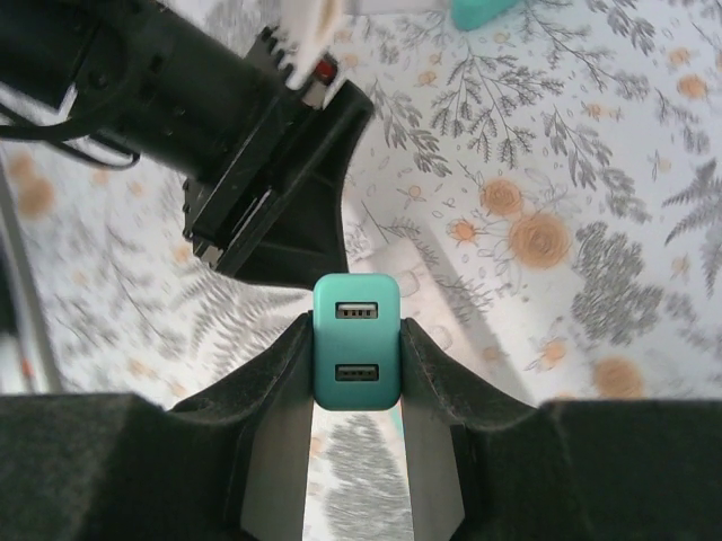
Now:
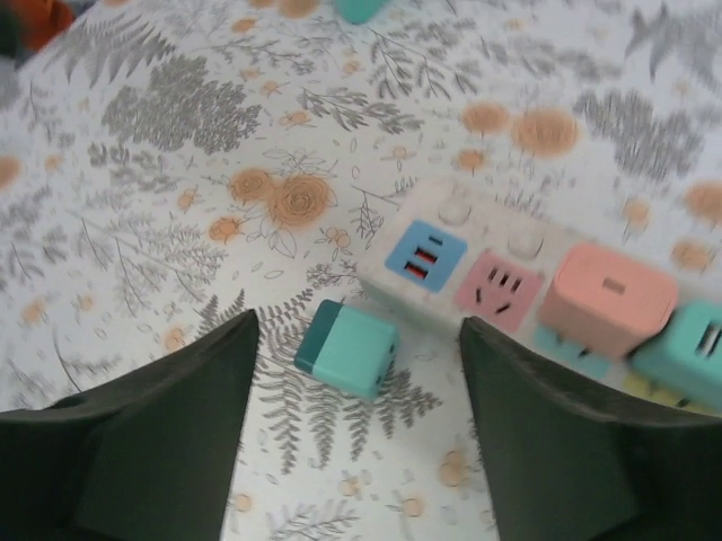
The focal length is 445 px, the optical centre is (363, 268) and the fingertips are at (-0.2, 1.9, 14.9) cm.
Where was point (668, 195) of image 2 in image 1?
[590, 352]
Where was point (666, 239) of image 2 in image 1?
[557, 386]
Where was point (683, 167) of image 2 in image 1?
[621, 336]
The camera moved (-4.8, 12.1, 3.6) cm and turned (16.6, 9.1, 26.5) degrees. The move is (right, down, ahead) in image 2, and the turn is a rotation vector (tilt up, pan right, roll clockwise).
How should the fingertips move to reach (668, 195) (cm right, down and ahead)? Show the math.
In image 1: (590, 352)
Lens distortion: small
With the camera's turn undone = (590, 352) rotated by (-16.6, -9.1, -26.5) degrees = (562, 382)
Shift in y = 382 - 195 = 187 px
Pixels from centre = 382 - 268 = 114 px
Depth = (focal length · move down - pixels from centre · move ahead) / shift = (445 · 12.1 - 114 · 3.6) / 187 = (5384.5 - 410.4) / 187 = 4974.1 / 187 = 26.6 cm
Right of the camera ≈ 18.5 cm
Down from the camera ≈ -4.4 cm
From the fingertips = (right, down, depth) - fingertips = (18.5, -4.4, 26.6) - (-0.2, 1.9, 14.9) = (18.7, -6.3, 11.7) cm
Between the fingers? no
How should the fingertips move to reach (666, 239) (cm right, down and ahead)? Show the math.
In image 1: (557, 386)
Lens distortion: small
With the camera's turn undone = (557, 386) rotated by (-16.6, -9.1, -26.5) degrees = (555, 430)
Shift in y = 430 - 239 = 191 px
Pixels from centre = 430 - 268 = 162 px
Depth = (focal length · move down - pixels from centre · move ahead) / shift = (445 · 12.1 - 162 · 3.6) / 191 = (5384.5 - 583.2) / 191 = 4801.3 / 191 = 25.1 cm
Right of the camera ≈ 17.3 cm
Down from the camera ≈ -1.7 cm
From the fingertips = (right, down, depth) - fingertips = (17.3, -1.7, 25.1) - (-0.2, 1.9, 14.9) = (17.5, -3.6, 10.2) cm
Between the fingers? no
